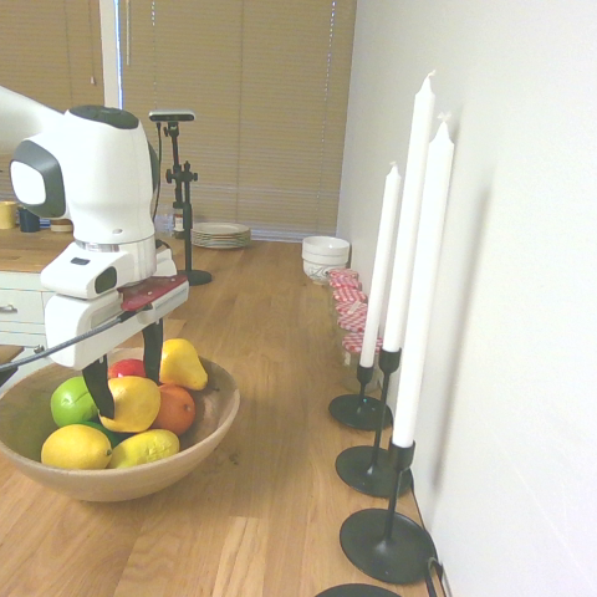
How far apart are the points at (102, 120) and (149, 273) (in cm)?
16.5
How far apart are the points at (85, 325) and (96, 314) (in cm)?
2.0
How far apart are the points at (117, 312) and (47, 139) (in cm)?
19.6
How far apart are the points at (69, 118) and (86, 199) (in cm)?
7.9
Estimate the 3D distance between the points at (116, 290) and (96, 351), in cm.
7.0
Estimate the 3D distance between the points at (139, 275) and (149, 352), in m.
0.15
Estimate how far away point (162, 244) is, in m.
0.62
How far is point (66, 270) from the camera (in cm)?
49.3
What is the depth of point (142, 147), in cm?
49.8
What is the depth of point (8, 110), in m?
0.65
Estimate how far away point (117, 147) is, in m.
0.47
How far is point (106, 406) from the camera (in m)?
0.57
